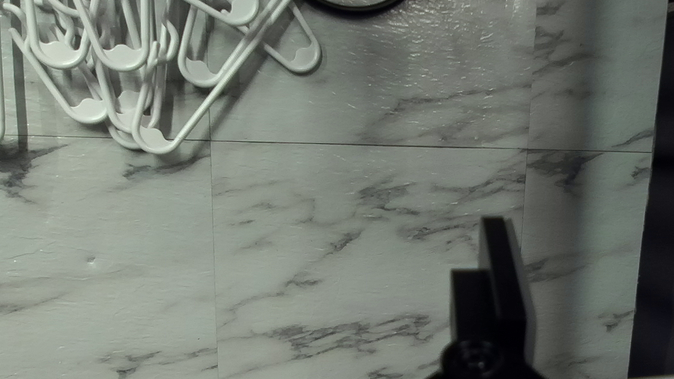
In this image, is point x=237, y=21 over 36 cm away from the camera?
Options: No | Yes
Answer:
Yes
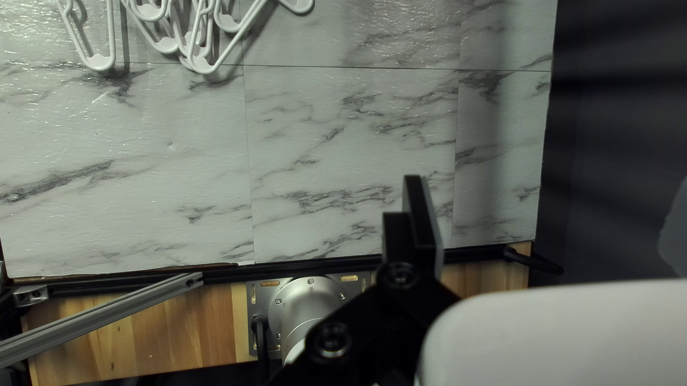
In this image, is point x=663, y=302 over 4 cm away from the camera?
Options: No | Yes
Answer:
Yes
